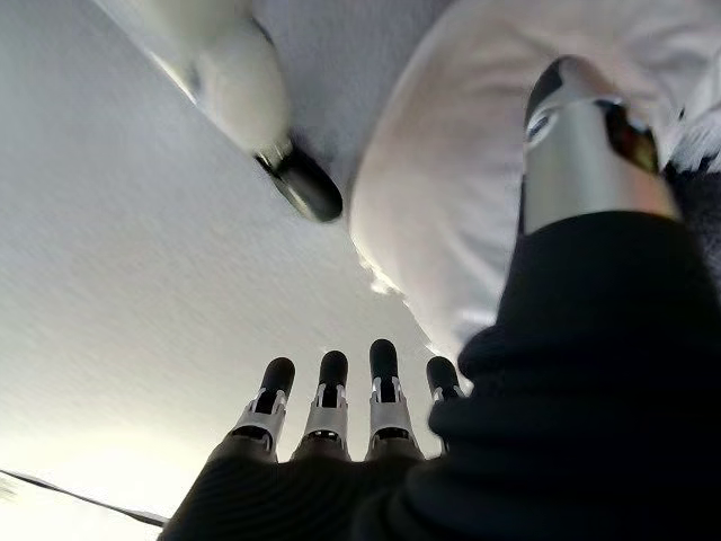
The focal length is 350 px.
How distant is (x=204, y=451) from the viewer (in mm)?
555

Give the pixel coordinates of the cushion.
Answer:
(450, 214)

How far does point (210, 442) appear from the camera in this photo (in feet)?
1.81
